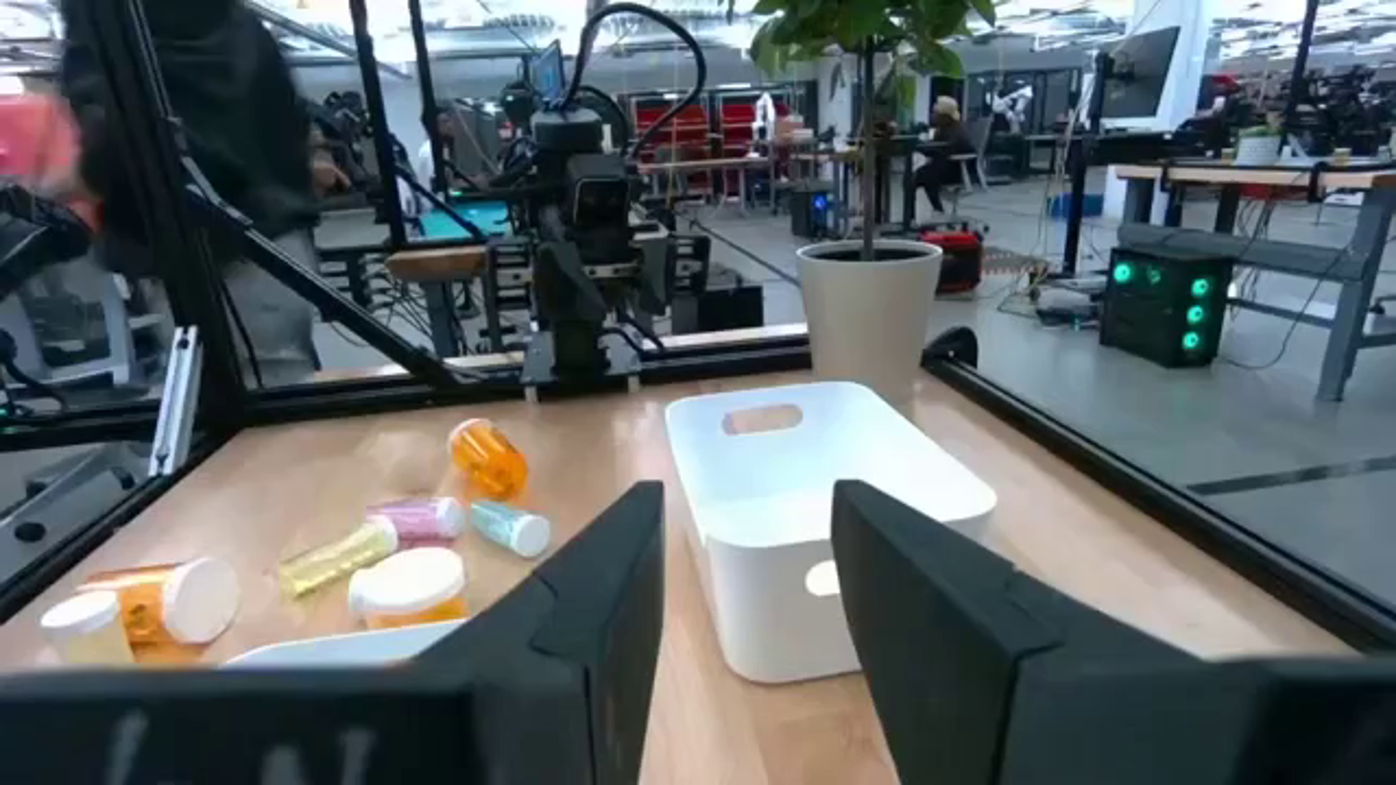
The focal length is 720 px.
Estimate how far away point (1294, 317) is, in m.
3.012
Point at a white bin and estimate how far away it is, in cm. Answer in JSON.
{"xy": [757, 478], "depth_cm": 50.5}
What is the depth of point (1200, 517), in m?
0.433
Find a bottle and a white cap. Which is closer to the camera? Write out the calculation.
Bottle: at (491, 465), depth ≈ 53.3 cm
White cap: at (201, 592), depth ≈ 39.2 cm
Depths: 39.2 < 53.3
Answer: white cap
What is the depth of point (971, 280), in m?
4.290
